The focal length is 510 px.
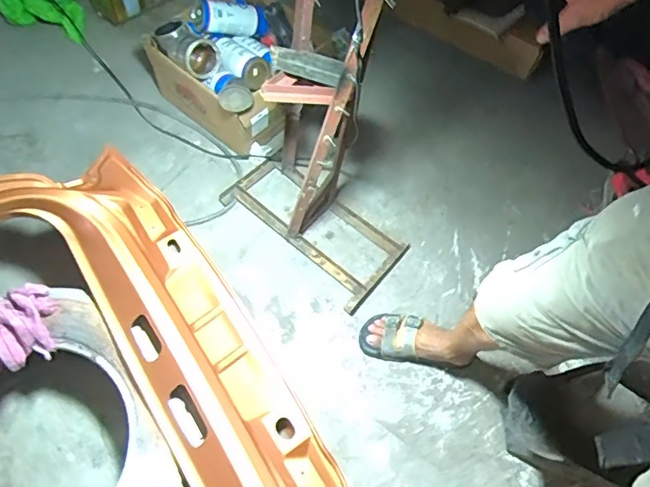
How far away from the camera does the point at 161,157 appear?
4.681ft

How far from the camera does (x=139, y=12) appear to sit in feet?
5.737

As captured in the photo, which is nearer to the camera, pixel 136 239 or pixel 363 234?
pixel 136 239

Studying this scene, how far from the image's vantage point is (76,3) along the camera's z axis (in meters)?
1.668

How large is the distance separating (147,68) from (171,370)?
3.366 ft

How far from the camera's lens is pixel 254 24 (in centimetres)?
145.5

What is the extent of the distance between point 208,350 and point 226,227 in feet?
1.582

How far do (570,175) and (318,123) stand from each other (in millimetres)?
750

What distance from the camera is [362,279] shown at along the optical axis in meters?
1.296

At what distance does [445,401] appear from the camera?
3.842 ft

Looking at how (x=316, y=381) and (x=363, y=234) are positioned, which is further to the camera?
(x=363, y=234)

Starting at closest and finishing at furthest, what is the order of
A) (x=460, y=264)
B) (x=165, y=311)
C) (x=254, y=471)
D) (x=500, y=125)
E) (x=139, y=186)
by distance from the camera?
(x=254, y=471) < (x=165, y=311) < (x=139, y=186) < (x=460, y=264) < (x=500, y=125)

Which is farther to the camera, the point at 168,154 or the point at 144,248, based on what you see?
the point at 168,154

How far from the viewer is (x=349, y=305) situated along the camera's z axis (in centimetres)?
125.7

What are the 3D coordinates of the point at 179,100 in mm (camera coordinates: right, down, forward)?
(-418, -412, 1444)

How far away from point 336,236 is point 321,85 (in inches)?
17.86

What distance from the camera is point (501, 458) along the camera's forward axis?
1114 mm

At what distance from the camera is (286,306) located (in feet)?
4.118

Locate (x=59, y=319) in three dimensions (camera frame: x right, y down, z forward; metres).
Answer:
(-0.513, 0.146, 0.986)

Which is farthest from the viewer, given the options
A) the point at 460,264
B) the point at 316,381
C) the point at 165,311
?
the point at 460,264

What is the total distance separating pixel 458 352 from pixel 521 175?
653 mm

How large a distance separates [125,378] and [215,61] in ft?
2.742

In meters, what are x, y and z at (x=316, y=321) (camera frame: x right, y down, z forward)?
(-0.021, 0.189, 1.240)
